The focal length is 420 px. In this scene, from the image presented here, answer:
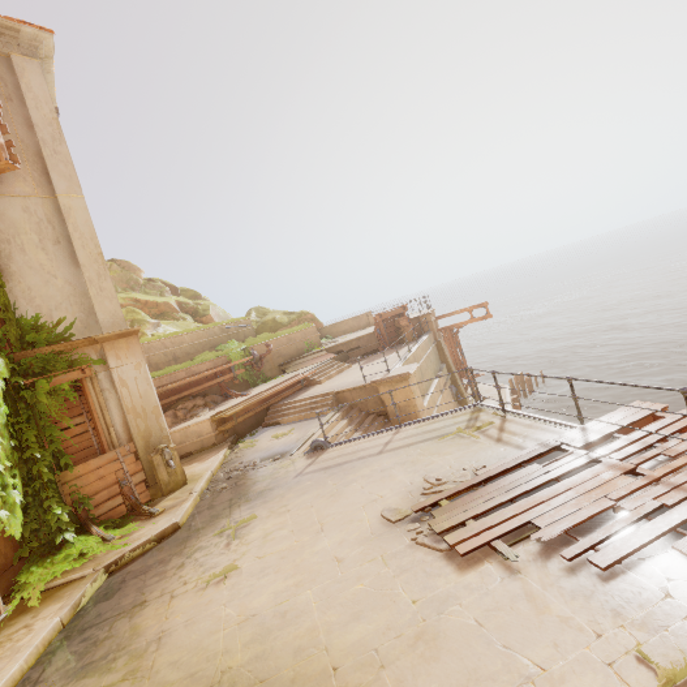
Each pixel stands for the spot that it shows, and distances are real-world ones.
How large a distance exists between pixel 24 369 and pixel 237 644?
7.87 meters

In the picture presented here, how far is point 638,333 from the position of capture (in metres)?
42.6

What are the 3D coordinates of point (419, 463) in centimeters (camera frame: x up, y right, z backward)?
(-239, 151, -851)

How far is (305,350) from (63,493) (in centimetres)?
1539

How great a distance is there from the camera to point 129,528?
9.55 m

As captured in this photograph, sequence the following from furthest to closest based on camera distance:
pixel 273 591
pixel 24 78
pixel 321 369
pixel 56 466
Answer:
pixel 321 369 → pixel 24 78 → pixel 56 466 → pixel 273 591

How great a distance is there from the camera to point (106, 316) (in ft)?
36.4

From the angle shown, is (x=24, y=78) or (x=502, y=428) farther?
(x=24, y=78)

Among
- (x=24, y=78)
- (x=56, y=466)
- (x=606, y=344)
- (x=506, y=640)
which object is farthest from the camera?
(x=606, y=344)

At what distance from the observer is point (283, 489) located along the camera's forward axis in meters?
9.44

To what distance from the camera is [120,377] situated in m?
11.0

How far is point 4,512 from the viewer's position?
7.77 meters

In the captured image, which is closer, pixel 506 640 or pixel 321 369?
pixel 506 640

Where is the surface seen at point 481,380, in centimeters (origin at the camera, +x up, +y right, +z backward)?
(-373, 1436, -4388)

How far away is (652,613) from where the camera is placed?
3.81m

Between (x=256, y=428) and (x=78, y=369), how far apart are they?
304 inches

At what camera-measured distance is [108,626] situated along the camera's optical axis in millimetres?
6303

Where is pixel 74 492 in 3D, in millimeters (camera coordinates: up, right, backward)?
(-3402, -6185, -9703)

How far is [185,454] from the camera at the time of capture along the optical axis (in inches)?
580

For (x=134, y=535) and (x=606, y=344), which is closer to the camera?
(x=134, y=535)

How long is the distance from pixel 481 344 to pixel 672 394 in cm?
3758

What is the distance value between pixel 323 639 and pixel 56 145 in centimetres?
1298

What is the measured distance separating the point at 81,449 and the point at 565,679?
10573 millimetres
